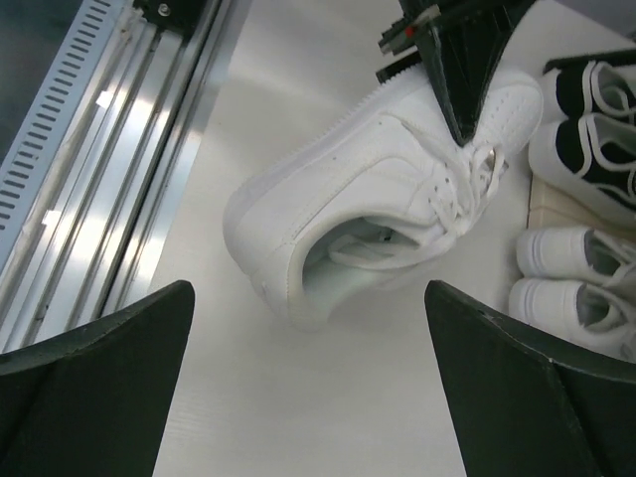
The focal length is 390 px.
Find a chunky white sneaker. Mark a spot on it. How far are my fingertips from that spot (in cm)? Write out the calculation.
Where the fingertips would meet: pixel (308, 294), depth ≈ 14.9 cm
Chunky white sneaker: pixel (583, 253), depth ≈ 43.6 cm
Forward = object depth − fingertip depth = 43.6 − 14.9 = 28.7 cm
Right of the fingertips ≈ 30.5 cm
Down from the fingertips ≈ -0.6 cm
Total distance = √(forward² + right² + down²) = √(28.7² + 30.5² + (-0.6)²) = 41.9 cm
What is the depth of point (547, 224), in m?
0.532
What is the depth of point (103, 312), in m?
0.382
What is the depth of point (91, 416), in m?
0.082
